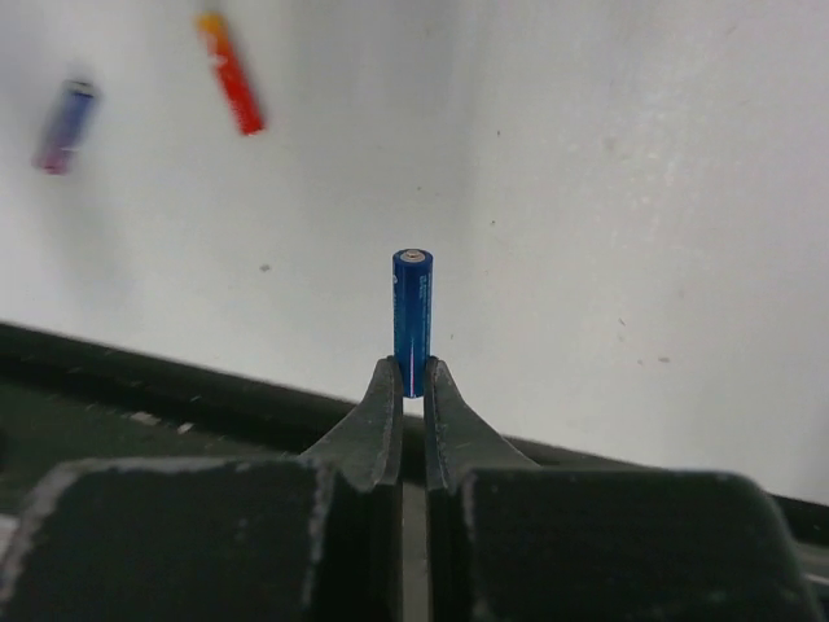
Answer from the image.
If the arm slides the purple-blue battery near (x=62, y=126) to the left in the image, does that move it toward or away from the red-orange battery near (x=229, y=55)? away from
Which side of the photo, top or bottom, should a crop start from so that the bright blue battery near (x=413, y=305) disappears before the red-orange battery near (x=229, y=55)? bottom
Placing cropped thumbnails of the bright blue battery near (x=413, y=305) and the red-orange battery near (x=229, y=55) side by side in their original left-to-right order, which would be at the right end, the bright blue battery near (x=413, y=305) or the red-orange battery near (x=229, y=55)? the bright blue battery
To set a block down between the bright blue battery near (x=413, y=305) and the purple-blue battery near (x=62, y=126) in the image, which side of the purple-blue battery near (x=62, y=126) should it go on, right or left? right
